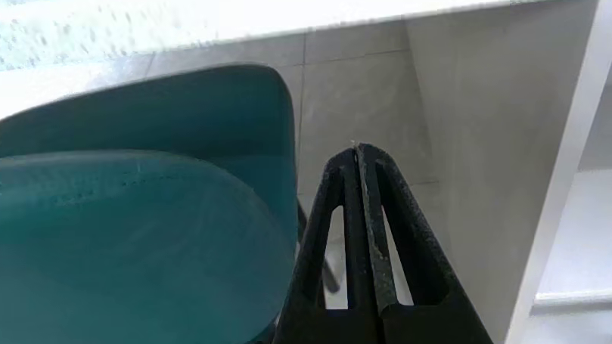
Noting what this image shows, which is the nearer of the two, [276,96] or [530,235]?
[530,235]

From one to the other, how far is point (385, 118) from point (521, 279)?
103.3 centimetres

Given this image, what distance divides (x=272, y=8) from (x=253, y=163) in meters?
0.256

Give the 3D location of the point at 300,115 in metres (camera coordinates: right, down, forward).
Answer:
(-0.015, -0.177, 1.553)

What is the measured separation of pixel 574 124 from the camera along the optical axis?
1.073 feet

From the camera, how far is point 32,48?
0.303m

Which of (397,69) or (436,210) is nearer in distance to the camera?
(436,210)

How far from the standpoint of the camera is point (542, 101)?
0.362m

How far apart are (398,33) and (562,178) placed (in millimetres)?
1472

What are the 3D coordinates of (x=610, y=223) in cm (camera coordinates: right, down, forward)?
(35.4, 6.0, 55.5)

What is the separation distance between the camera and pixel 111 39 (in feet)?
0.978

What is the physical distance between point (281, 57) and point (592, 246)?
1403 mm

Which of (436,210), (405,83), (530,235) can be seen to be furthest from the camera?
(405,83)

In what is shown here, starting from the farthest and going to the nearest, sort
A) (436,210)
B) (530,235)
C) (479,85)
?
(436,210) > (479,85) > (530,235)

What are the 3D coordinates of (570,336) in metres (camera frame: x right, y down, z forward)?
(0.451, 0.280, 0.812)

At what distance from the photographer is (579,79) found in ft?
0.986

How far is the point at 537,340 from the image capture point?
81.4 centimetres

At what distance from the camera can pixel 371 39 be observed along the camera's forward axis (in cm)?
176.1

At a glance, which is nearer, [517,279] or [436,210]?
[517,279]

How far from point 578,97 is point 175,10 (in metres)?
0.256

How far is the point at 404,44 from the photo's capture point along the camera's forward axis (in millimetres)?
1700

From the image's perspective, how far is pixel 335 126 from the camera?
149.6 cm

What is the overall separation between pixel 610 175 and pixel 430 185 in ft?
2.194
